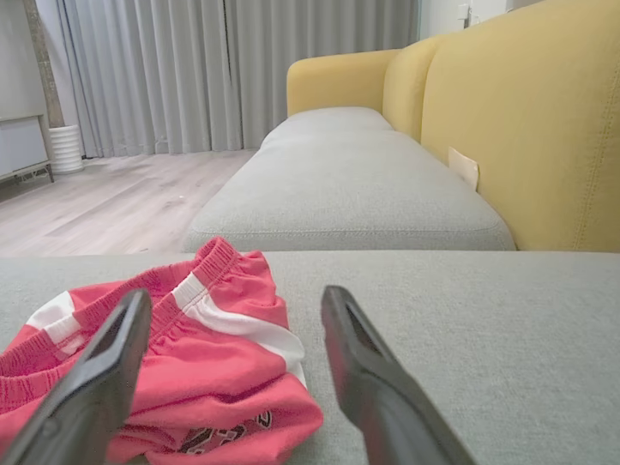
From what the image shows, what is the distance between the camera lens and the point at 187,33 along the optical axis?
368.4 centimetres

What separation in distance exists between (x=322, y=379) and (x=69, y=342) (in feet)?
0.56

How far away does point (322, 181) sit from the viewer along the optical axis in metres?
0.88

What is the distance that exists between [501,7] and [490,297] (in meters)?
1.80

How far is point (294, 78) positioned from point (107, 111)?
2.08 metres

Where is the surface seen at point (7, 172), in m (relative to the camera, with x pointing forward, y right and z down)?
(2.459, -1.947, -0.409)

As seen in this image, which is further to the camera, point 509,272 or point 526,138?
point 526,138

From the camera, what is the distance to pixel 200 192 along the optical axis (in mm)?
2422

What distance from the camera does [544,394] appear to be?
276 millimetres

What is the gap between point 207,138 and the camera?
397.6 centimetres

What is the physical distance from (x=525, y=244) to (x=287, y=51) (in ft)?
11.21

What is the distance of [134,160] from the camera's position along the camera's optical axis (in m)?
3.71

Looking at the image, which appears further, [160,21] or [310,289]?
[160,21]

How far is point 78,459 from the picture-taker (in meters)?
0.06

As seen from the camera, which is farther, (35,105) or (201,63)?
(201,63)

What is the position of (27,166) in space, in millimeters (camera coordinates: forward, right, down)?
(2655, -1943, -477)

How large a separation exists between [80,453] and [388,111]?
8.102ft

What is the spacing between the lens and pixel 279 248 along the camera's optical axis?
0.72 meters

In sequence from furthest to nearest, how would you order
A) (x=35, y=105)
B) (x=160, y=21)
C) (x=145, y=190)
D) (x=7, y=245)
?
(x=160, y=21) → (x=35, y=105) → (x=145, y=190) → (x=7, y=245)

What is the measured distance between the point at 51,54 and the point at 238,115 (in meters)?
1.77

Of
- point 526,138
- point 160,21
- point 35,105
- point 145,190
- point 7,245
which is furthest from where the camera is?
point 160,21

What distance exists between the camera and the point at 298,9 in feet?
11.89

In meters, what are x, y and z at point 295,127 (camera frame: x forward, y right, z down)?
(2.117, -0.077, -0.509)
